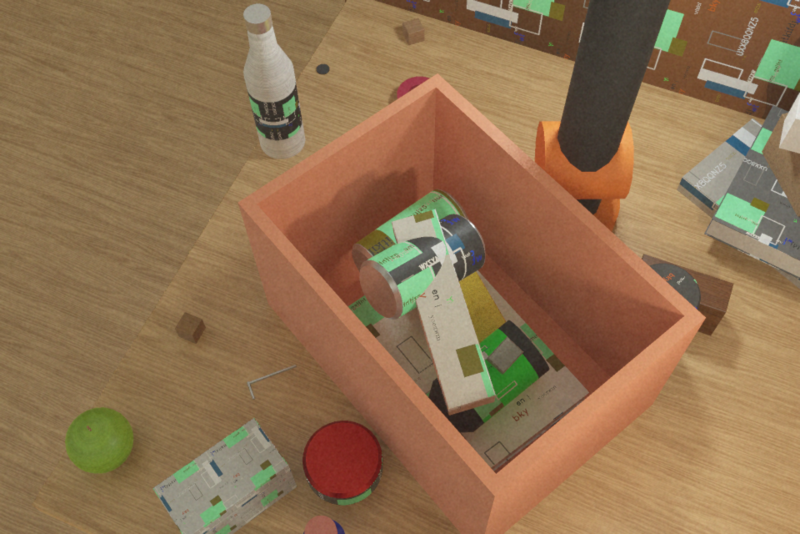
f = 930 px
Q1. Of the can near <342, 462> and the spot at pixel <338, 264>, which has the smaller depth? Answer in a sentence.
A1. That's the can near <342, 462>.

Q2. How far are the can near <342, 462> and the bottle near <272, 88> from each other, in inches? Tell me briefly.
A2. Looks like 17.5 inches.

Q3. What's the camera's distance to the block near <190, 328>, in inches? Tell me briefly.
A3. Around 42.1 inches.

